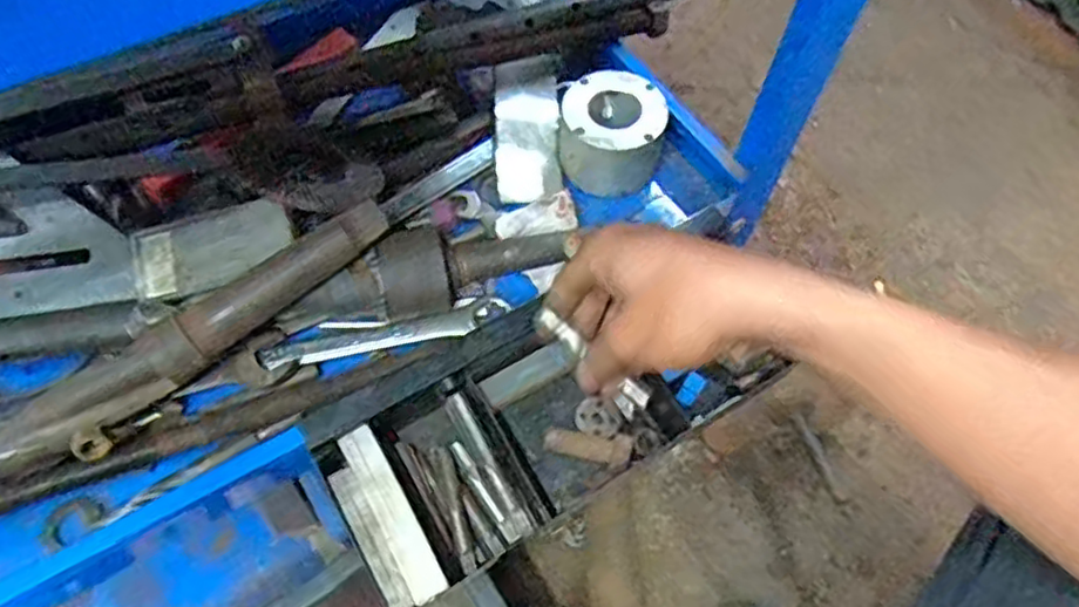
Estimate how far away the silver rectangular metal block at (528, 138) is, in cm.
58.7
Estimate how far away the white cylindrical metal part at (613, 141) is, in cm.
57.2
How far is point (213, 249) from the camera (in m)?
0.471
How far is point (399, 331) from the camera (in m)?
0.496
